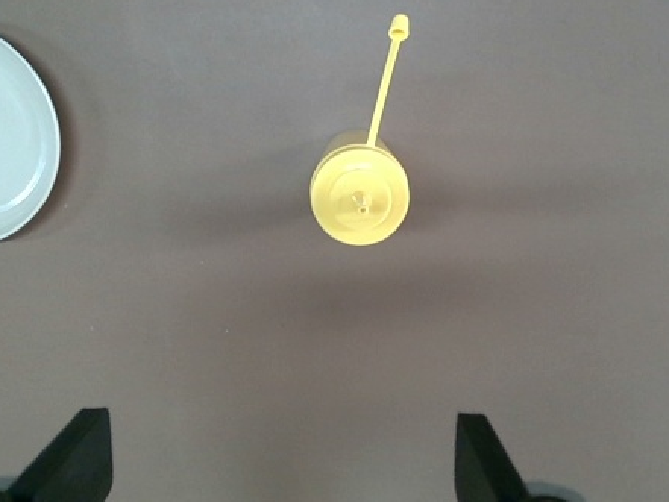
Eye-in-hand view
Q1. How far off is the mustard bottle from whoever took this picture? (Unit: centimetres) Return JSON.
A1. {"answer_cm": 35.5}

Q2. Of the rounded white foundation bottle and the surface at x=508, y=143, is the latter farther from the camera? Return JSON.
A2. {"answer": null}

